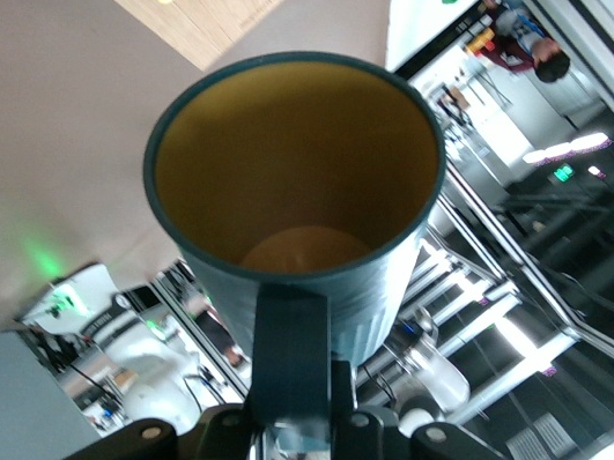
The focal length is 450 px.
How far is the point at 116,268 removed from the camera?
4.274 ft

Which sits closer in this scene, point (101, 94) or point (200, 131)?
point (200, 131)

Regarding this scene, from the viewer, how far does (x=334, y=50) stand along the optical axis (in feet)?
3.36

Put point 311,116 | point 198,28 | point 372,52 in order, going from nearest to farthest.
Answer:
point 311,116
point 198,28
point 372,52

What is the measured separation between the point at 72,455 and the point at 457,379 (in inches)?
41.86

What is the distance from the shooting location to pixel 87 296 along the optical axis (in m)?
1.09

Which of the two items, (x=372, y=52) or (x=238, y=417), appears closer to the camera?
(x=238, y=417)

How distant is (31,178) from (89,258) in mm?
481

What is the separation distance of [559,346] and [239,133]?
1.78 m

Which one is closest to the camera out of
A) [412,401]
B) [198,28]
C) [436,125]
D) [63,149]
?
[436,125]

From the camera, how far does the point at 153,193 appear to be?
0.360 feet

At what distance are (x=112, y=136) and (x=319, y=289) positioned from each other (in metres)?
0.68

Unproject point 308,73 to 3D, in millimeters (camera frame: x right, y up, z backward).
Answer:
(0, 48, -137)

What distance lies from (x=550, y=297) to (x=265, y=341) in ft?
5.74

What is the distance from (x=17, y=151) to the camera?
57.3 cm

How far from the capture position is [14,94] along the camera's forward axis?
487mm

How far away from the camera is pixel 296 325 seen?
100 mm

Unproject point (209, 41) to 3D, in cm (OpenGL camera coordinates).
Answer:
(-13.2, 25.9, -62.1)

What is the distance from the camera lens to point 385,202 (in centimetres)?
16.2

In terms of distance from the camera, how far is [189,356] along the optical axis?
3.865ft

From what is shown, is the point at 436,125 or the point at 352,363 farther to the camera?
the point at 352,363

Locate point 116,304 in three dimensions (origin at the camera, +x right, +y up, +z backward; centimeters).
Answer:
(-46.8, -18.4, -112.7)

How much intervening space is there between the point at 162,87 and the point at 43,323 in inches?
29.28
